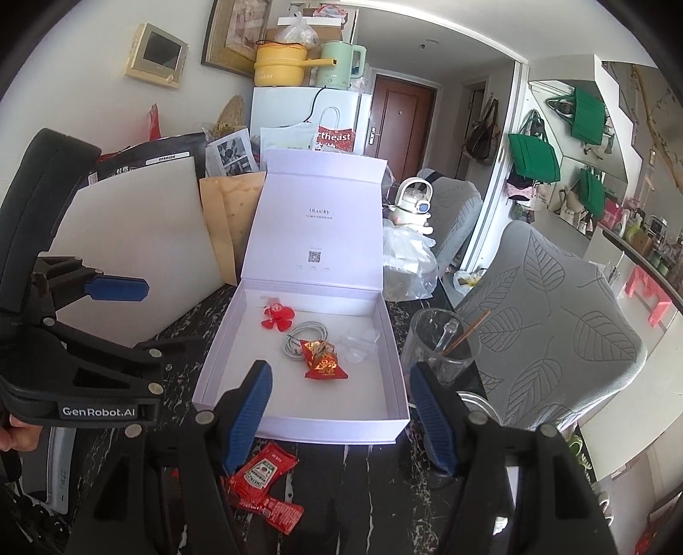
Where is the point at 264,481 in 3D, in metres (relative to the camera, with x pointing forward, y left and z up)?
(0.201, 0.073, -0.181)

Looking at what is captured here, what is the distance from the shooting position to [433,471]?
9.43 inches

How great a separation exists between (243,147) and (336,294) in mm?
568

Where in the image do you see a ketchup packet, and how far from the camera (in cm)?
[265,469], 21.3 cm

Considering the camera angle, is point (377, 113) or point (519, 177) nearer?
point (519, 177)

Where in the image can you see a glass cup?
(439, 345)

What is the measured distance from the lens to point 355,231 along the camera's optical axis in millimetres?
435

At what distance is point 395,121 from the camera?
322.9 centimetres

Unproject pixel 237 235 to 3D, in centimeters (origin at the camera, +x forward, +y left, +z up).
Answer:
(45.0, 18.9, 11.1)

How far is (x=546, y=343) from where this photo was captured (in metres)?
0.365

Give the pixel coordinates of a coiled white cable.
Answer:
(293, 340)

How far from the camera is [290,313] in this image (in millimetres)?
410

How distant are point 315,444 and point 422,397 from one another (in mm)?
212

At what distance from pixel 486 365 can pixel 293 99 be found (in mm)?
1146

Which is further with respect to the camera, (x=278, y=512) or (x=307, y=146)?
(x=307, y=146)

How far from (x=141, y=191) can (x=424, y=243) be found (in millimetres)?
491

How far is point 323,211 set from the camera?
17.35 inches

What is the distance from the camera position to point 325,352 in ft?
1.053

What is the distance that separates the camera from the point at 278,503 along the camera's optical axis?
188mm

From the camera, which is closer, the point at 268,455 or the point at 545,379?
the point at 268,455
